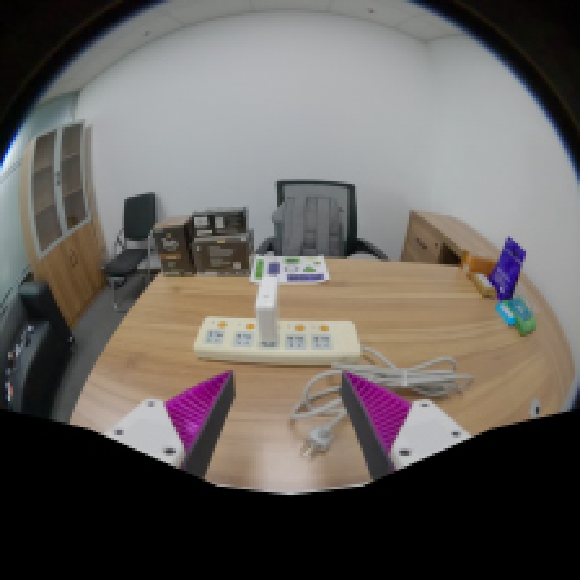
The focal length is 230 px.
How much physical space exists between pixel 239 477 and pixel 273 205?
5.326 ft

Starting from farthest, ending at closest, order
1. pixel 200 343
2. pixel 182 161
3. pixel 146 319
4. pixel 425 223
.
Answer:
pixel 182 161 → pixel 425 223 → pixel 146 319 → pixel 200 343

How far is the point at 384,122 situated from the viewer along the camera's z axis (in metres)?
1.188

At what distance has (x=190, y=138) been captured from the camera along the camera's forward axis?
4.085 ft

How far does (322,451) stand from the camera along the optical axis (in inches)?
8.97

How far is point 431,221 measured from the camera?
106.0 cm

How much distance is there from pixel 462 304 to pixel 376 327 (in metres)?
0.294

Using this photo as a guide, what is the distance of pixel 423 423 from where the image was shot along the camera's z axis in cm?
7.3

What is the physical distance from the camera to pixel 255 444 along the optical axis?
0.236 meters

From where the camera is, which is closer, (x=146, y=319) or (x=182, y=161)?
(x=146, y=319)

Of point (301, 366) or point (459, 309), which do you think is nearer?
point (301, 366)

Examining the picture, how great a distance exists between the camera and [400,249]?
5.849 feet

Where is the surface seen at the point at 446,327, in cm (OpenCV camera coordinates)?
(34.4, 8.4, 40.6)

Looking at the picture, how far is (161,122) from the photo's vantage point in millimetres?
1128

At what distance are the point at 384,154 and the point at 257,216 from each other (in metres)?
1.074

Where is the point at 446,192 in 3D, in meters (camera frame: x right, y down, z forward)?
(1.236, -0.761, 1.345)

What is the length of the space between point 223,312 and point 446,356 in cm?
45.6

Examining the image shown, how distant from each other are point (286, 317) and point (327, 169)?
1363 mm

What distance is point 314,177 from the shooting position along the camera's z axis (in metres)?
1.462

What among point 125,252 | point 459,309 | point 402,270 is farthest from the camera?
point 125,252

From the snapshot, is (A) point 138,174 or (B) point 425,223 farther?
(A) point 138,174

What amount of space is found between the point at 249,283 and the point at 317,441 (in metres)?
0.392

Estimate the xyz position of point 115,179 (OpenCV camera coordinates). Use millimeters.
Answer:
(-1537, -958, 1332)
